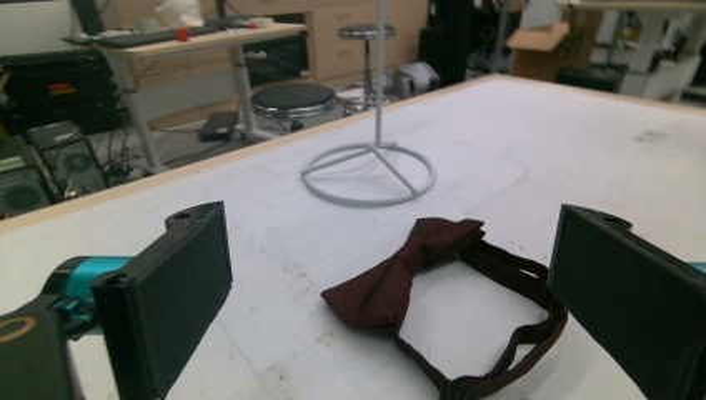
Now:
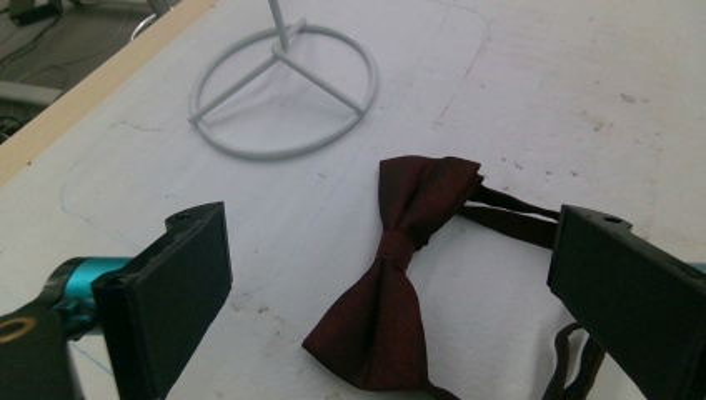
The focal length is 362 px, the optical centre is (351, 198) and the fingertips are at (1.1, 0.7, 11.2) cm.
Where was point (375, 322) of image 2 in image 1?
[377, 289]
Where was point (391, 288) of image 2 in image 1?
[395, 270]
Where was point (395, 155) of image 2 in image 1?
[428, 216]
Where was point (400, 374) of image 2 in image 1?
[382, 319]
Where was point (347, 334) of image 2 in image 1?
[354, 292]
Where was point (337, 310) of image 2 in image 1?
[353, 279]
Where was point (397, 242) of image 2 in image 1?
[410, 250]
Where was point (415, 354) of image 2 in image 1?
[396, 309]
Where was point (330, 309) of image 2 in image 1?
[349, 279]
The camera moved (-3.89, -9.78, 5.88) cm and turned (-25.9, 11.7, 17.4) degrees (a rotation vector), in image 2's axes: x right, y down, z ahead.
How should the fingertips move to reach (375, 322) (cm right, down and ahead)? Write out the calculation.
Same point in image 1: (377, 289)
Lens distortion: small
With the camera's turn undone = (377, 289) rotated by (25.9, -11.7, -17.4) degrees = (304, 124)
Shift in y = 124 - 322 = -198 px
Pixels from centre = 124 - 198 = -74 px
Depth = (focal length · move down - pixels from centre · move ahead) / shift = (362 · (-9.78) - (-74) · 5.88) / (-198) = (-3540.36 - (-435.12)) / (-198) = -3105.24 / (-198) = 15.7 cm
Right of the camera = (x - centre x) · depth / focal length = (375 - 351) · 15.7 / 362 = 1.0 cm
Down from the camera = (y - centre y) · depth / focal length = (322 - 198) · 15.7 / 362 = 5.4 cm
Offset = (right, down, depth) - fingertips = (1.0, 5.4, 15.7) - (1.1, 0.7, 11.2) = (-0.1, 4.7, 4.5) cm
Between the fingers? no
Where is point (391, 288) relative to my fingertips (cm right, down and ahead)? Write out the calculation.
Same point in image 1: (395, 270)
Lens distortion: small
With the camera's turn undone = (395, 270) rotated by (25.9, -11.7, -17.4) degrees = (315, 100)
Shift in y = 100 - 288 = -188 px
Pixels from centre = 100 - 198 = -98 px
Depth = (focal length · move down - pixels from centre · move ahead) / shift = (362 · (-9.78) - (-98) · 5.88) / (-188) = (-3540.36 - (-576.24)) / (-188) = -2964.12 / (-188) = 15.8 cm
Right of the camera = (x - centre x) · depth / focal length = (391 - 351) · 15.8 / 362 = 1.7 cm
Down from the camera = (y - centre y) · depth / focal length = (288 - 198) · 15.8 / 362 = 3.9 cm
Offset = (right, down, depth) - fingertips = (1.7, 3.9, 15.8) - (1.1, 0.7, 11.2) = (0.6, 3.2, 4.6) cm
Between the fingers? no
